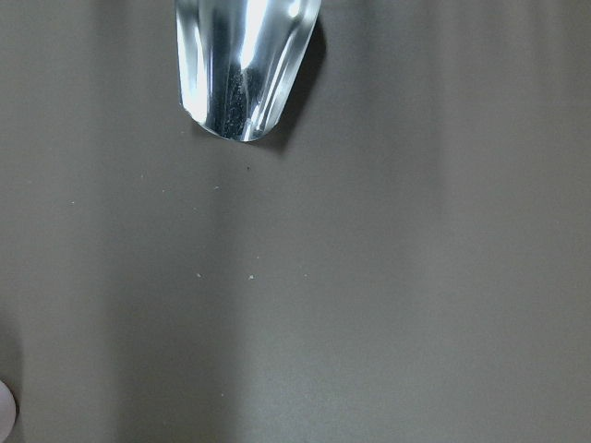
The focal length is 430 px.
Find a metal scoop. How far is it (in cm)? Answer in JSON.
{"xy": [241, 46], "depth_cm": 28.9}
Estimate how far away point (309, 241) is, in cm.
30.9
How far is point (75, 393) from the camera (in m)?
0.312
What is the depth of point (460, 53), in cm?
30.9
